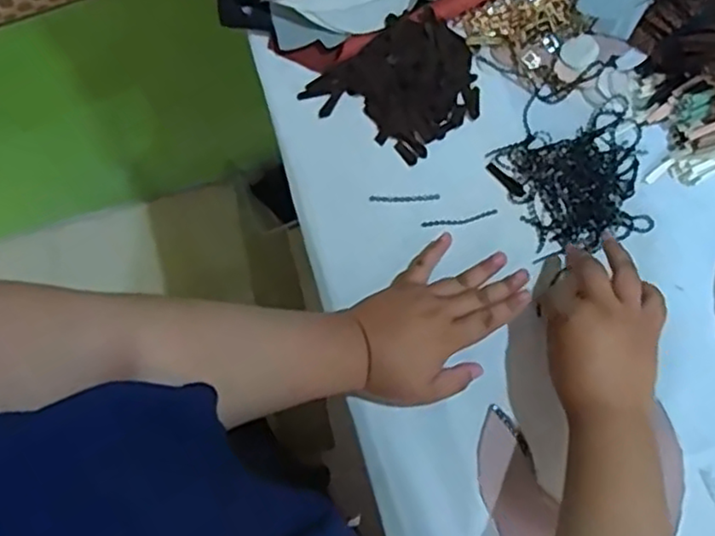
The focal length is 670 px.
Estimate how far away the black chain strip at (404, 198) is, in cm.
63.5
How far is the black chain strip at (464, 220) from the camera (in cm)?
62.2
